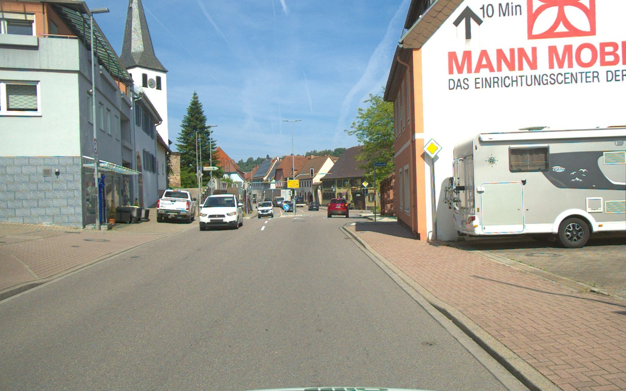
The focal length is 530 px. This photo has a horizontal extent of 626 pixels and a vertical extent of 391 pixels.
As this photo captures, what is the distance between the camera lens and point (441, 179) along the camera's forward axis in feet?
53.5

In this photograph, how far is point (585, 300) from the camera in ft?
21.3

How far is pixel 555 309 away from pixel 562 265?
162 inches

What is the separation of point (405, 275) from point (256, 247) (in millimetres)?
6426

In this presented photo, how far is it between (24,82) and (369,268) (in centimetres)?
1582

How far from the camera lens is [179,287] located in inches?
345

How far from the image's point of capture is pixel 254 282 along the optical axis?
910cm

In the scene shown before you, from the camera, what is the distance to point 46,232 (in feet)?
62.0

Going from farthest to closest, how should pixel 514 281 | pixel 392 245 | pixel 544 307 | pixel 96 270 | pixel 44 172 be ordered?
1. pixel 44 172
2. pixel 392 245
3. pixel 96 270
4. pixel 514 281
5. pixel 544 307

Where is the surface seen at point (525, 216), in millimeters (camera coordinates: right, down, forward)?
(4939, 467, 12208)

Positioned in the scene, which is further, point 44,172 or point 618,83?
point 44,172

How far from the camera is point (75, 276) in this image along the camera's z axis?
10905 mm

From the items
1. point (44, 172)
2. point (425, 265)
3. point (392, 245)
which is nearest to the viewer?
point (425, 265)

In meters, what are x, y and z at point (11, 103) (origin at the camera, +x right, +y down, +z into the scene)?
(-11.38, -3.30, 20.00)

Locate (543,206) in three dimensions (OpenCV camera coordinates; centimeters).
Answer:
(579, 27, 1319)

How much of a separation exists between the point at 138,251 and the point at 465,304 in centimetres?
1093

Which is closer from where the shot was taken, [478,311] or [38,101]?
[478,311]

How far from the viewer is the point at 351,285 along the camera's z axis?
892cm

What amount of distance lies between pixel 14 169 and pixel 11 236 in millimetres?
3950

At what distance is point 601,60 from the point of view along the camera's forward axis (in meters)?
15.8

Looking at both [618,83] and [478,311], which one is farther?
[618,83]

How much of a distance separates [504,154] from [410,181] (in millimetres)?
4088

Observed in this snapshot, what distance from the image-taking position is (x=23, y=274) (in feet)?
35.5
